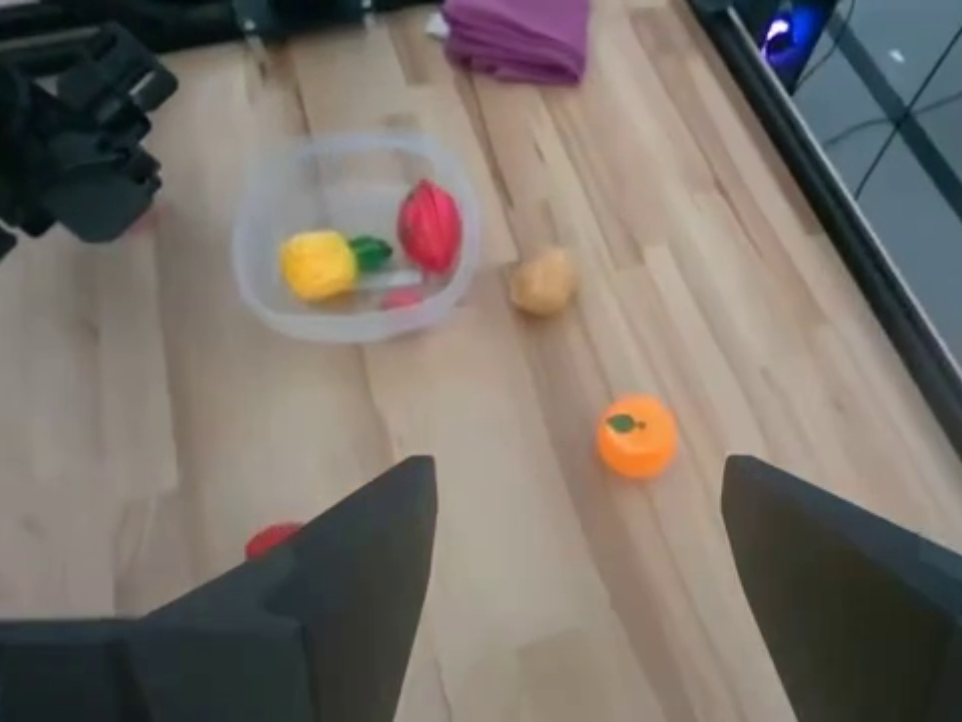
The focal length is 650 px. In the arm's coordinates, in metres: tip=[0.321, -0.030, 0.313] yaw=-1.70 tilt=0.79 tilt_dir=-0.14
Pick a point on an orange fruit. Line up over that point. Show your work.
Orange fruit: at (638, 422)
Spot straight below the gripper: (540, 615)
Offset right in the picture ≈ 0.062 m
Offset up in the picture ≈ 0.114 m
Picture right, in the arm's axes = (cos(yaw), sin(yaw)) = (cos(-1.70), sin(-1.70)) = (-0.129, -0.992)
Picture up, in the arm's axes = (-sin(yaw), cos(yaw)) = (0.992, -0.129)
Move = offset right × picture right + offset up × picture up = 0.062 × (-0.129, -0.992) + 0.114 × (0.992, -0.129) = (0.105, -0.076) m
New position = tip + move = (0.321, -0.030) + (0.105, -0.076) = (0.426, -0.106) m
Length of the move = √(0.105² + (-0.076)²) = 0.130 m
Lined up to begin with (within 0.02 m)? 0.130 ≥ 0.02, so no
